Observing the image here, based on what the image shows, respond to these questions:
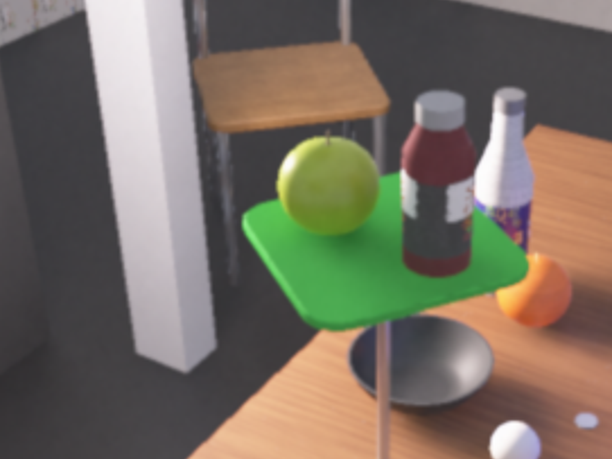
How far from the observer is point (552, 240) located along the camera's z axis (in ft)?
4.439

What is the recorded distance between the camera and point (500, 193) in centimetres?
119.0

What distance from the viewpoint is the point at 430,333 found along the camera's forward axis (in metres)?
1.164

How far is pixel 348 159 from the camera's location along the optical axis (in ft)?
2.564

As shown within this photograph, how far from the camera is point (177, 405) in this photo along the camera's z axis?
8.337 feet

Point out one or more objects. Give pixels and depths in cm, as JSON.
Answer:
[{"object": "bowl", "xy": [423, 362], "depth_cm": 115.8}]

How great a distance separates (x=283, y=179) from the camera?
794 millimetres
